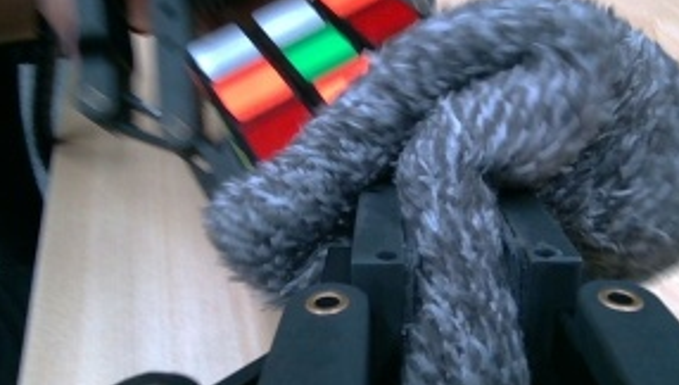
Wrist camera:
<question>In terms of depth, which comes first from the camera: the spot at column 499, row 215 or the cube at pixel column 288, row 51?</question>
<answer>The spot at column 499, row 215</answer>
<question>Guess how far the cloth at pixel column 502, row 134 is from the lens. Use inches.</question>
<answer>3.2 in</answer>
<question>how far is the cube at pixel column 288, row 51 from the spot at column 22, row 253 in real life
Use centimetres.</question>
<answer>46.7 cm</answer>
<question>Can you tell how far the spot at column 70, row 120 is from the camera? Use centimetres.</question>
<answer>34.1 cm</answer>
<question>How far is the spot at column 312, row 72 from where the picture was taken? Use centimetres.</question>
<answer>12.8 cm</answer>
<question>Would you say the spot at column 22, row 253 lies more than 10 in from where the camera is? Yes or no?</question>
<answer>Yes</answer>
